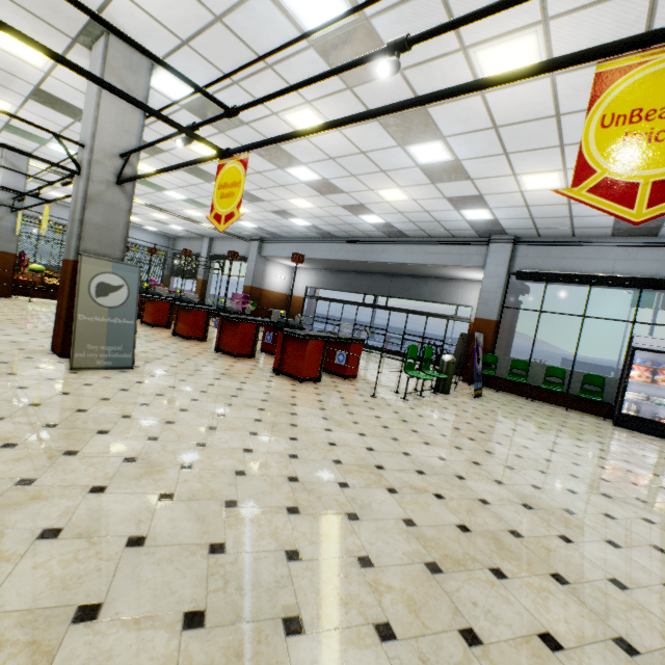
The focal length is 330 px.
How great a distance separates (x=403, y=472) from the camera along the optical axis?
3.38 metres

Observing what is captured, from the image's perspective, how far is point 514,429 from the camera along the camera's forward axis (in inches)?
236

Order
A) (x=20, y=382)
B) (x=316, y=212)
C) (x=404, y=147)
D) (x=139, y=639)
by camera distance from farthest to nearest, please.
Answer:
(x=316, y=212)
(x=404, y=147)
(x=20, y=382)
(x=139, y=639)

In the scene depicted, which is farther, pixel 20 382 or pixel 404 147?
pixel 404 147

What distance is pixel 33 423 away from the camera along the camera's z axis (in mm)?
2990

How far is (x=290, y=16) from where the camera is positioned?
13.6ft

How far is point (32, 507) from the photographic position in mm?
1969

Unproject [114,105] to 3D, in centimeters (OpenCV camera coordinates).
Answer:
(-340, -355, 520)

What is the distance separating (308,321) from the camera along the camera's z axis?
2270 cm

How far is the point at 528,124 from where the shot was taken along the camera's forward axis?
210 inches

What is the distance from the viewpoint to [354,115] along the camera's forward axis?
8.16ft

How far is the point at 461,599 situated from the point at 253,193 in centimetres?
1180

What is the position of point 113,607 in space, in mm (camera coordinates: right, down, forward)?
(-964, 1211, 1465)

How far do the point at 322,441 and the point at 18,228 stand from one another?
12501 millimetres

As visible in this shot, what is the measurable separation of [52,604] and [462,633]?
74.6 inches

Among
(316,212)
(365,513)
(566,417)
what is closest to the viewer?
(365,513)

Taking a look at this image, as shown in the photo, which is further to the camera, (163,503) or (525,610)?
(163,503)

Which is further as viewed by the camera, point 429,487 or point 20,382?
point 20,382

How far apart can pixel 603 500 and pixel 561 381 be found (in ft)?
24.9

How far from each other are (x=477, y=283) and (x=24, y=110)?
1549 cm

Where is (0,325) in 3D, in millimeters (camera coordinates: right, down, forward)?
(-6829, -139, 6840)

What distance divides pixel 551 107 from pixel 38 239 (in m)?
25.0

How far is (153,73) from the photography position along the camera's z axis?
227 inches
